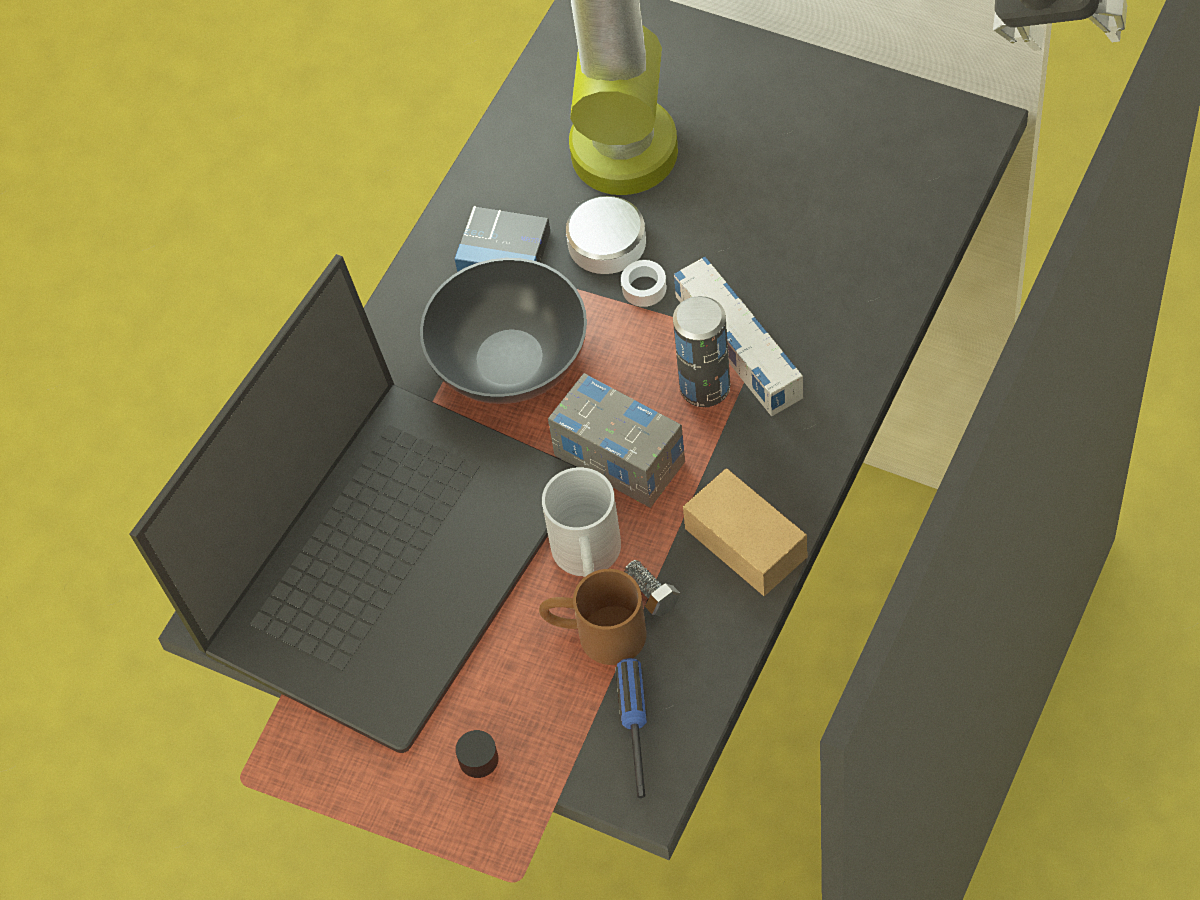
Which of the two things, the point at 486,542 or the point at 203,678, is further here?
the point at 203,678

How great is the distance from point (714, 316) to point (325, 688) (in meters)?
0.532

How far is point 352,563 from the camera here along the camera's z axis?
98.48 inches

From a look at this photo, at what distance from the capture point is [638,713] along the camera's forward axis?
237.7 cm

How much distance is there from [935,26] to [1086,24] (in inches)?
51.71

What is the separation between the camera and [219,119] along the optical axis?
397.6cm

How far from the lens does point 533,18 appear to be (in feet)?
13.237

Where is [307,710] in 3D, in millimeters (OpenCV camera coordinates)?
(-287, 255, 2432)

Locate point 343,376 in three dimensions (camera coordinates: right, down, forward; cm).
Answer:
(-26.0, -7.4, 251.5)

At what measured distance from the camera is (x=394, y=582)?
8.153ft

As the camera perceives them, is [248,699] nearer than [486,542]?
No

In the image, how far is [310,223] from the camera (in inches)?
151.65

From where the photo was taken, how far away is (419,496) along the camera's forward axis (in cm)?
253.6

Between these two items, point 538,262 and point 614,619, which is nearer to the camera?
point 614,619

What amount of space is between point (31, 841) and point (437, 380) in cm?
110.8

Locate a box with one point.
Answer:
[745, 340]

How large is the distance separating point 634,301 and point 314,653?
520mm

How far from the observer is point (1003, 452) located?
218.1cm
